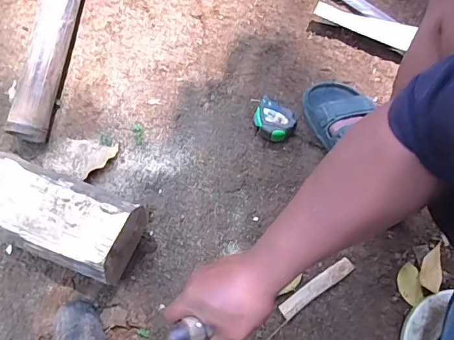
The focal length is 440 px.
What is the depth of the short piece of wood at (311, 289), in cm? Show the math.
Edge pixels: (281, 314), (350, 261)
Real size ≈ 14.6 cm
Size in pixels = √((350 - 281)² + (314 - 261)²) = 87 px
Distance = focal length × real size / size in pixels = 440 × 14.6 / 87 = 73.8 cm
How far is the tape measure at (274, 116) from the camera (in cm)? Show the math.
Edge pixels: (255, 110), (293, 133)
Real size ≈ 8.2 cm
Size in pixels = √((293 - 255)² + (133 - 110)²) = 44 px
Distance = focal length × real size / size in pixels = 440 × 8.2 / 44 = 82.0 cm
